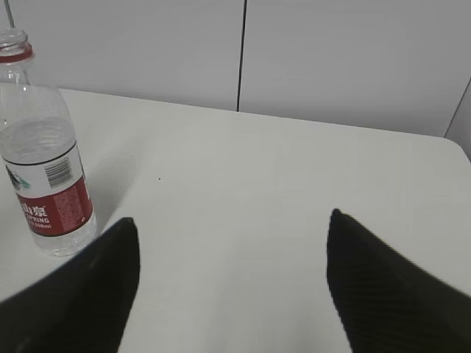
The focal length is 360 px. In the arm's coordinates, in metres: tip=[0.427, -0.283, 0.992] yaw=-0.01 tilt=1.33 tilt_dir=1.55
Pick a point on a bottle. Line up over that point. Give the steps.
Bottle: pixel (40, 154)
Spot straight below the gripper: below the image
Error right in the image ≈ -0.151 m
Error up in the image ≈ 0.165 m
Image right, in the arm's axes = (cos(yaw), sin(yaw)) = (cos(-0.01), sin(-0.01)) = (1.000, -0.010)
Image up, in the arm's axes = (-sin(yaw), cos(yaw)) = (0.010, 1.000)
Move = error right × image right + error up × image up = -0.151 × (1.000, -0.010) + 0.165 × (0.010, 1.000) = (-0.149, 0.167) m
New position = tip + move = (0.427, -0.283) + (-0.149, 0.167) = (0.278, -0.116) m
Length of the move = √((-0.149)² + 0.167²) = 0.224 m
Lined up already (within 0.02 m)? 0.224 ≥ 0.02, so no
